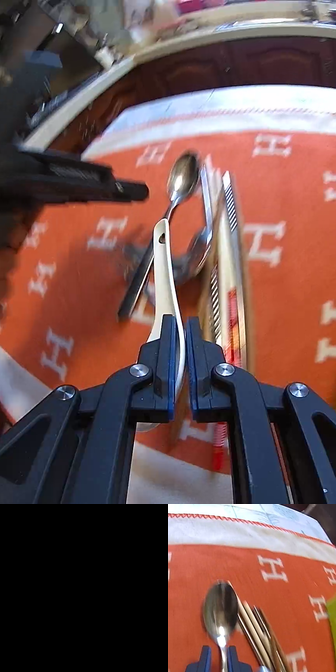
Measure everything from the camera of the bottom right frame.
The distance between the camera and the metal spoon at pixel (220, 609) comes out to 16.1 centimeters.
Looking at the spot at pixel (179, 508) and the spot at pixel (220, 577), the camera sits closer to the spot at pixel (220, 577).
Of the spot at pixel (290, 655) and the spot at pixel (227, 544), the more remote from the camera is the spot at pixel (227, 544).
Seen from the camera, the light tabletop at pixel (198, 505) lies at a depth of 26.4 centimeters.
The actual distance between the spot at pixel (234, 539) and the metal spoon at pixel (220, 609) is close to 13.0 centimeters.
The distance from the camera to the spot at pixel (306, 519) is 43.9 centimeters.
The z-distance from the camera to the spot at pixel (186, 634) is 14.7 centimeters.
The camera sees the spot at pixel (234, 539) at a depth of 24.4 centimeters.
